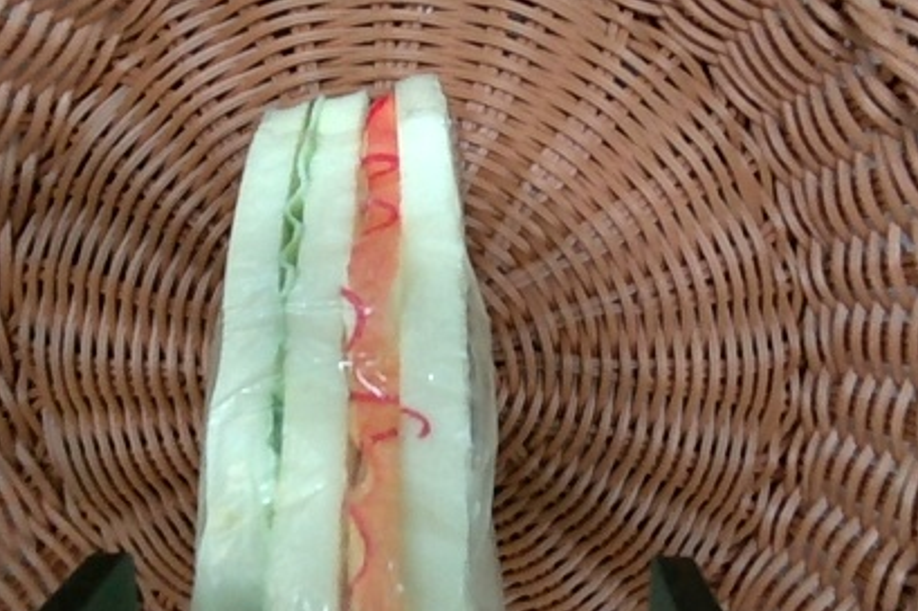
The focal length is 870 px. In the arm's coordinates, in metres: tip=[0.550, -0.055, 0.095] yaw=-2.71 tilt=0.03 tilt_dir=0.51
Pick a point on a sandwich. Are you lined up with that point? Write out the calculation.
Sandwich: at (349, 484)
Spot straight below the gripper: (399, 569)
Error right in the image ≈ -0.008 m
Error up in the image ≈ 0.021 m
Image right, in the arm's axes = (cos(yaw), sin(yaw)) = (cos(-2.71), sin(-2.71)) = (-0.908, -0.418)
Image up, in the arm's axes = (-sin(yaw), cos(yaw)) = (0.418, -0.908)
Move = error right · image right + error up · image up = -0.008 · (-0.908, -0.418) + 0.021 · (0.418, -0.908) = (0.016, -0.016) m
New position = tip + move = (0.550, -0.055) + (0.016, -0.016) = (0.566, -0.071) m
Distance to move = √(0.016² + (-0.016)²) = 0.023 m
Lined up (within 0.02 m)? 0.023 ≥ 0.02, so no
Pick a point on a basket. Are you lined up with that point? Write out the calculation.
Basket: at (750, 189)
Spot straight below the gripper: (399, 569)
Error right in the image ≈ 0.086 m
Error up in the image ≈ 0.066 m
Image right, in the arm's axes = (cos(yaw), sin(yaw)) = (cos(-2.71), sin(-2.71)) = (-0.908, -0.418)
Image up, in the arm's axes = (-sin(yaw), cos(yaw)) = (0.418, -0.908)
Move = error right · image right + error up · image up = 0.086 · (-0.908, -0.418) + 0.066 · (0.418, -0.908) = (-0.050, -0.096) m
New position = tip + move = (0.550, -0.055) + (-0.050, -0.096) = (0.500, -0.151) m
Distance to move = √((-0.050)² + (-0.096)²) = 0.108 m
Lined up (within 0.02 m)? 0.108 ≥ 0.02, so no
